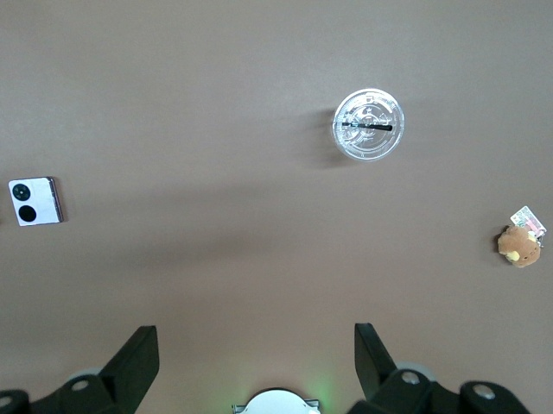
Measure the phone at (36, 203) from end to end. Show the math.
Real size: about 8.2 cm
Endpoints: (30, 179), (41, 223)
Size in pixels = sqrt((41 - 30)^2 + (223 - 179)^2) = 45 px
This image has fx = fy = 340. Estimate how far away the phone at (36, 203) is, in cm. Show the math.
Depth = focal length * real size / size in pixels = 340 * 8.2 / 45 = 62.0 cm
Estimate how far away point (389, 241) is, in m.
0.637
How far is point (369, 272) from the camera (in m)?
0.650
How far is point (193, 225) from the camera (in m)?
0.627
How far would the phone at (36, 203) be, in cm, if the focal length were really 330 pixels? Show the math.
Depth = focal length * real size / size in pixels = 330 * 8.2 / 45 = 60.1 cm
